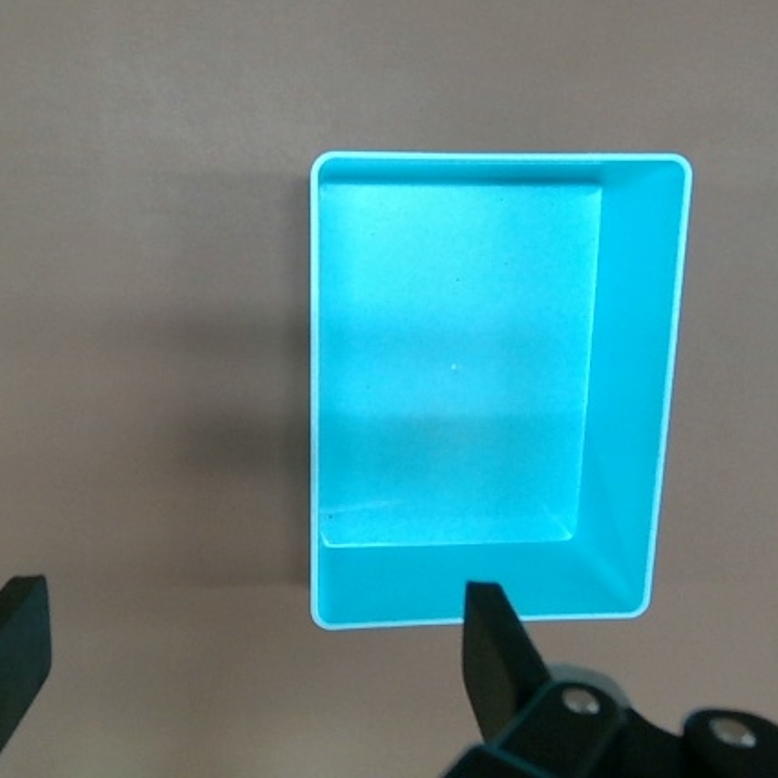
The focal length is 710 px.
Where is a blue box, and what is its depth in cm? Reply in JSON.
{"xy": [497, 293], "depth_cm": 55.4}
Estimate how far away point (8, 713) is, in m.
0.129
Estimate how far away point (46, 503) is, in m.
0.562
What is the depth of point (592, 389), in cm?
56.6
